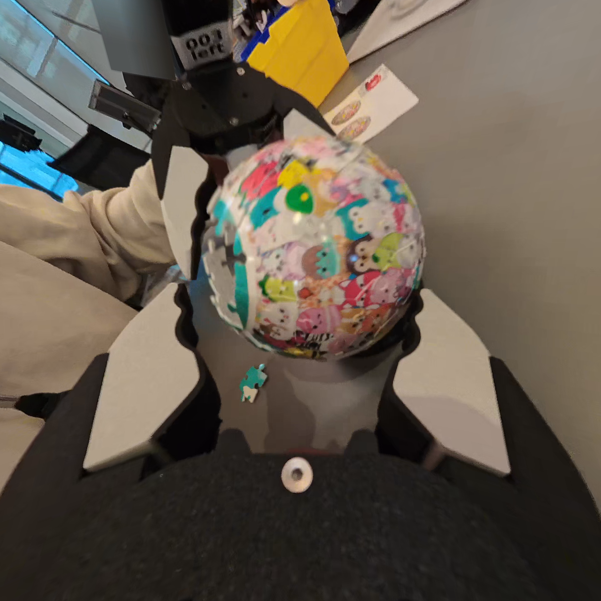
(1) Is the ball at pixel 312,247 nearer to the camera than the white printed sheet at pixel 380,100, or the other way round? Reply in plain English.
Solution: The white printed sheet at pixel 380,100 and the ball at pixel 312,247 differ in depth, and the closer of them is the ball.
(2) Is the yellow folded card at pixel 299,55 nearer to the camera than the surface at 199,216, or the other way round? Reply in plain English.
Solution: The surface at 199,216 and the yellow folded card at pixel 299,55 differ in depth, and the closer of them is the surface at 199,216.
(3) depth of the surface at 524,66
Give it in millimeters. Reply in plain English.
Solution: From the lens, the surface at 524,66 is about 206 millimeters away.
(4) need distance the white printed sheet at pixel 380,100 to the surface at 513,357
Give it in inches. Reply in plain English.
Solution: The vector from the white printed sheet at pixel 380,100 to the surface at 513,357 has a length of 13.5 inches.
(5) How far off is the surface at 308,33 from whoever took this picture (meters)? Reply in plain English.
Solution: The surface at 308,33 sits 0.372 meters from the camera.
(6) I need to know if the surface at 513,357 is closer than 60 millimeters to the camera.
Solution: No
